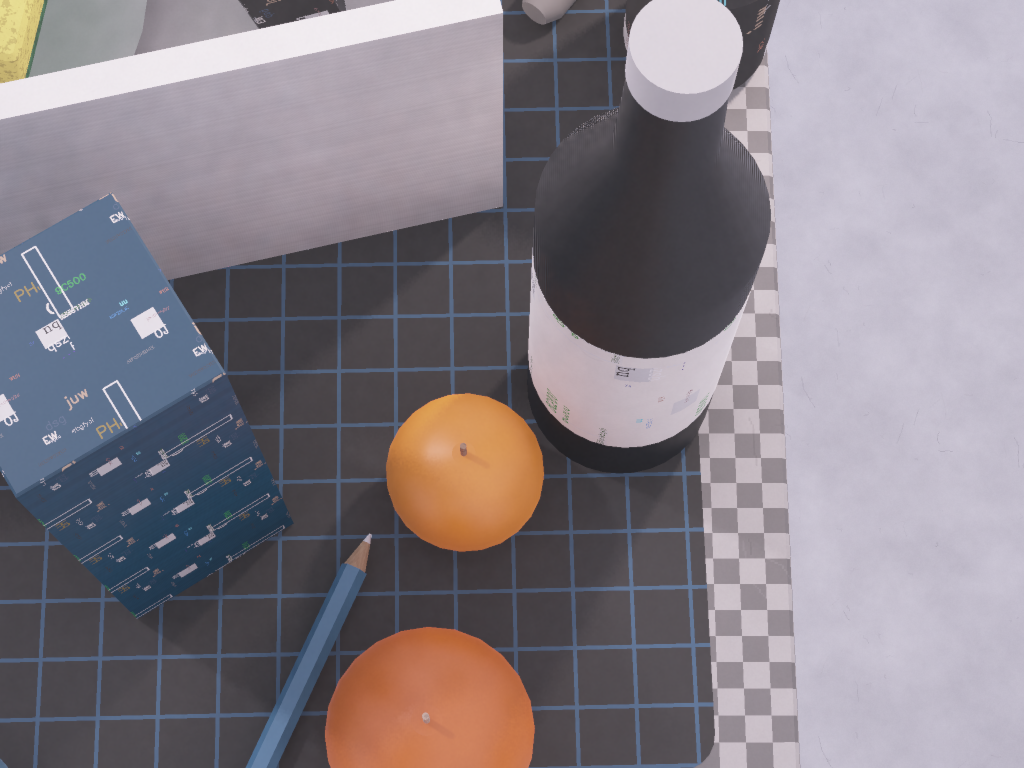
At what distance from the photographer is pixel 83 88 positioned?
640 millimetres

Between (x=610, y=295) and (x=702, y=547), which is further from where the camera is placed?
(x=702, y=547)

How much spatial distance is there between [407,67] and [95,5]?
0.21m

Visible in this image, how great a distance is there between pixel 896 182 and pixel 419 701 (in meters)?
1.06

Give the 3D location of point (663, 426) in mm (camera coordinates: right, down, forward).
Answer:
(57, 16, 718)

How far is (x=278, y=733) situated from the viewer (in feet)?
2.41

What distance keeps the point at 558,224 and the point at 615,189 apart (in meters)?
0.04

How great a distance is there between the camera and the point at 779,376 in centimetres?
79.0

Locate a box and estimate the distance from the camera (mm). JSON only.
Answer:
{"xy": [123, 415], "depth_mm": 574}

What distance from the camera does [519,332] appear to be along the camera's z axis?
0.79 metres

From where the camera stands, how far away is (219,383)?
0.58m

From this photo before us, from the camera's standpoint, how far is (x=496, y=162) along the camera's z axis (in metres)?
0.77

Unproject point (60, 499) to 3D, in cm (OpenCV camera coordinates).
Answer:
(-14.0, 3.6, 59.0)

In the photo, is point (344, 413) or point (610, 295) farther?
point (344, 413)

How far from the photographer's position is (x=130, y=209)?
0.73m

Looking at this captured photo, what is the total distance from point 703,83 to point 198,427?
20.7 cm

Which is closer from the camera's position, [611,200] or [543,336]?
[611,200]

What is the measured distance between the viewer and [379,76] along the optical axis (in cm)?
67.2
